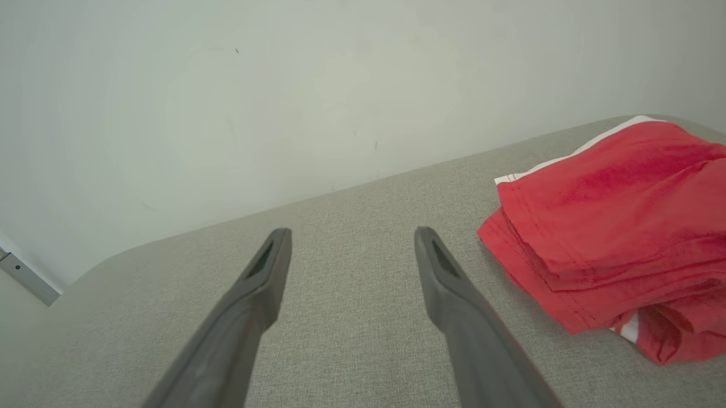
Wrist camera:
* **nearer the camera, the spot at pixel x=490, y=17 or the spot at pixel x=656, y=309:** spot at pixel x=656, y=309
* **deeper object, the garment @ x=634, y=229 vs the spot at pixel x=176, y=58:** spot at pixel x=176, y=58
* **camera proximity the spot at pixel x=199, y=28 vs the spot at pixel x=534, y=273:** spot at pixel x=534, y=273
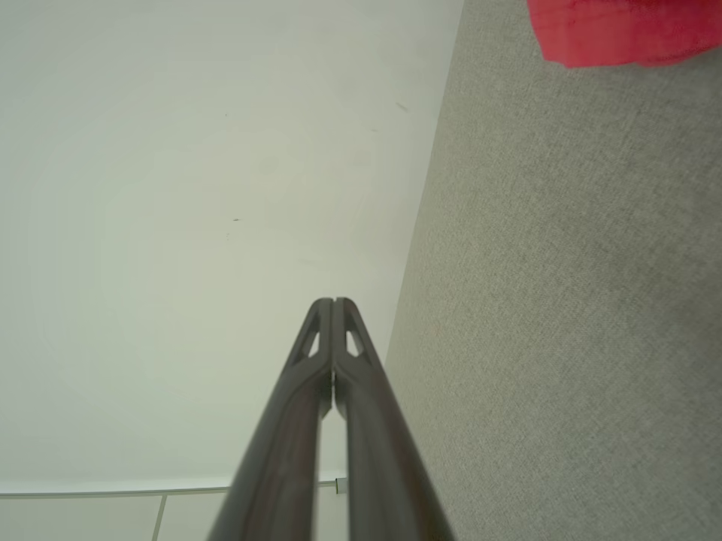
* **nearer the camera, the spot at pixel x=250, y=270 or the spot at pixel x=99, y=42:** spot at pixel x=99, y=42
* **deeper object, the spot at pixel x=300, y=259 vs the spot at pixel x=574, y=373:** spot at pixel x=300, y=259
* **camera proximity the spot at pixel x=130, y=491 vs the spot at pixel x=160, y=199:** spot at pixel x=160, y=199
